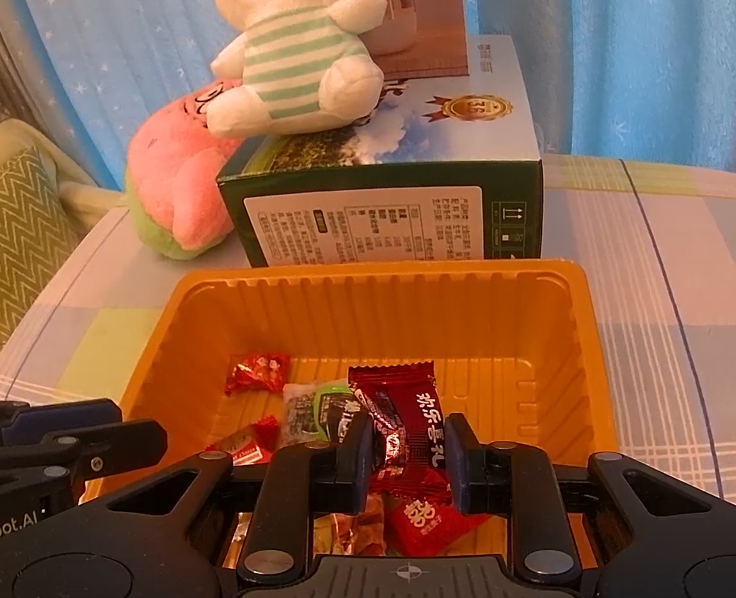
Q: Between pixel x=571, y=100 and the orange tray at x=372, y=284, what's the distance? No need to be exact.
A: 35 cm
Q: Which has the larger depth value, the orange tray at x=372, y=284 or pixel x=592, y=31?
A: pixel x=592, y=31
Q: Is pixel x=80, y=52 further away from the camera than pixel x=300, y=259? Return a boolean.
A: true
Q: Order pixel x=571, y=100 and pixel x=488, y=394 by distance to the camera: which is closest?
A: pixel x=488, y=394
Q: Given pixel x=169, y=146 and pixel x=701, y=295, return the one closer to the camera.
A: pixel x=701, y=295
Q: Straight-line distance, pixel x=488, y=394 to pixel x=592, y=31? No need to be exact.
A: 43 cm
